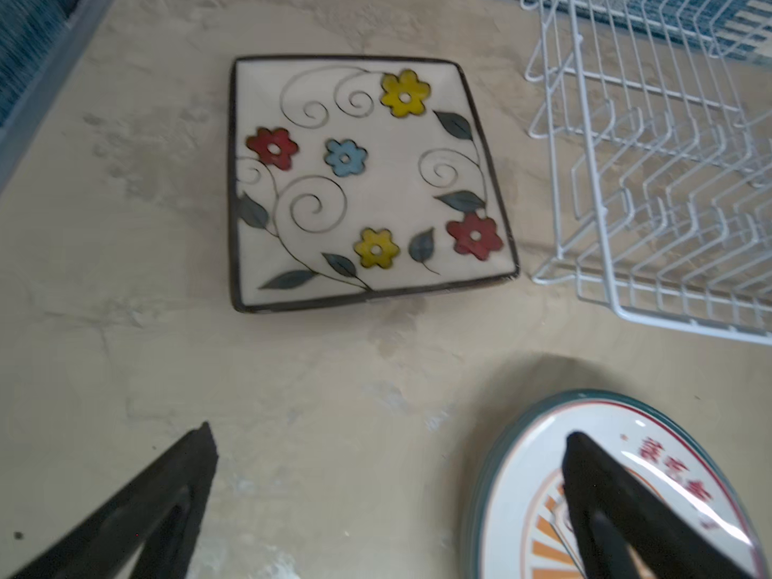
In the left-right direction, the dish rack at pixel (693, 239) is displaced from the claw by 31.5 cm to the right.
With respect to the fingers, the round plate at pixel (516, 531) is located on the right.
Horizontally, the square flowered plate at pixel (366, 203) is offset from the gripper to the left.
